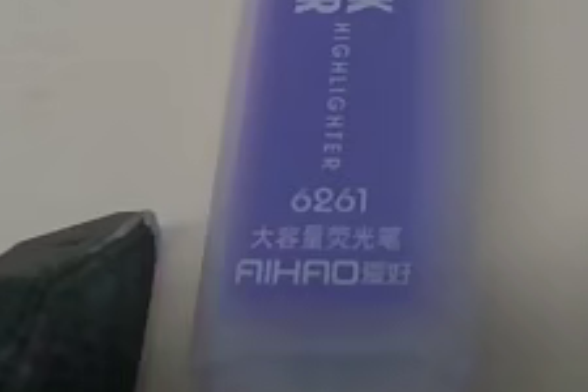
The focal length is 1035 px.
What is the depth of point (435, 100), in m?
0.094
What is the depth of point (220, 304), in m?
0.083
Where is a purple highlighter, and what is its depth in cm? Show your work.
Location: (343, 35)
Endpoints: (239, 47), (474, 47)
Size in pixels = 474 - 239 = 235 px
True size ≈ 2.3 cm
Depth = focal length · true size / size in pixels = 1035 · 2.3 / 235 = 10.1 cm
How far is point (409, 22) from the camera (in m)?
0.099
